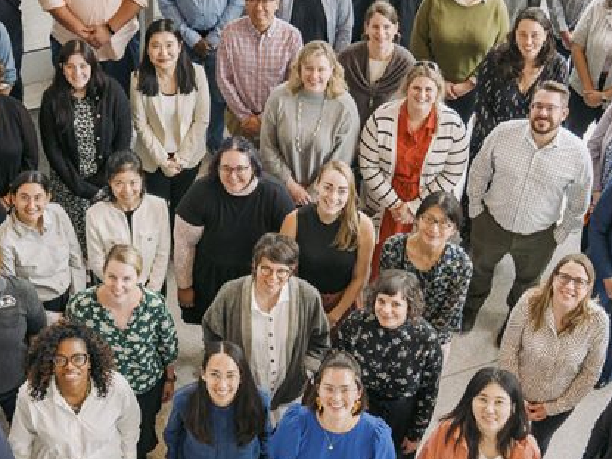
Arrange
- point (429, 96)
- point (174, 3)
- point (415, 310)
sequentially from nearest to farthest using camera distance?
point (415, 310), point (429, 96), point (174, 3)

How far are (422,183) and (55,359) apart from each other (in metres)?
2.31

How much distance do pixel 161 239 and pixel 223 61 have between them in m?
1.38

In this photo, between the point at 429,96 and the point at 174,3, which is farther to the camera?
the point at 174,3

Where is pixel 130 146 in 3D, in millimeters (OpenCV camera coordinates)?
(-927, -436, 5707)

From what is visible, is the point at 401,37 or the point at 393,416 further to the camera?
the point at 401,37

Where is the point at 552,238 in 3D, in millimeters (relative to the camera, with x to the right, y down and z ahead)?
(1264, 45, 5674)

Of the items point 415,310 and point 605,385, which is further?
point 605,385

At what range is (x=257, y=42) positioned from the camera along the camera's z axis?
19.5 ft

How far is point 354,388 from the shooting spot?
155 inches

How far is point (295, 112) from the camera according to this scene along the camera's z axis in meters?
5.55

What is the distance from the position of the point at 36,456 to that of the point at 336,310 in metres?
1.55

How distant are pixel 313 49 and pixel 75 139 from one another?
1.28 metres

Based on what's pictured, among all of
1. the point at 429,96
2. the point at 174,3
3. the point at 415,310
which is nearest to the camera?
the point at 415,310

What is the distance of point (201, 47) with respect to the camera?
6490mm

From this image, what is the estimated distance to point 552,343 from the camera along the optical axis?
15.0 feet

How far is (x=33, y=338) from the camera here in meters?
4.24

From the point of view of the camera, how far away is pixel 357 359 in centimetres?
447

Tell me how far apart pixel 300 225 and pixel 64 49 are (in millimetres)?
1510

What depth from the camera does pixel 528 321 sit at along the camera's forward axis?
15.1 ft

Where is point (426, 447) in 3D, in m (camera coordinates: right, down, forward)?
(0.46, 0.83, 4.19)

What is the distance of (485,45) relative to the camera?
21.0ft

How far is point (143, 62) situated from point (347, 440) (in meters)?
2.51
